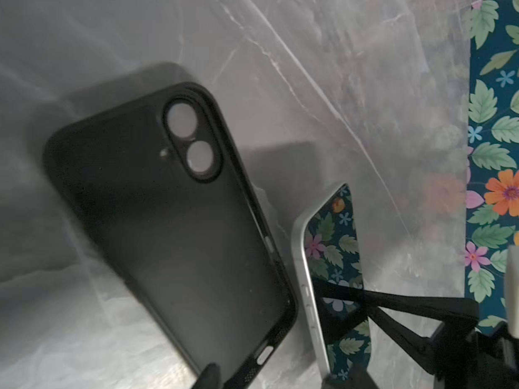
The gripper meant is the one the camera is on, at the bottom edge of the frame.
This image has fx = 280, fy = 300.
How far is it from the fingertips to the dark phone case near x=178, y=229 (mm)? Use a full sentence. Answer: The distance from the fingertips to the dark phone case near x=178, y=229 is 84 mm.
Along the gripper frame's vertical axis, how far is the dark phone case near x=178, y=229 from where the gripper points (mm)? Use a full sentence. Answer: For the arm to point straight at the dark phone case near x=178, y=229, its up/down shift in gripper coordinates is 21 mm up.
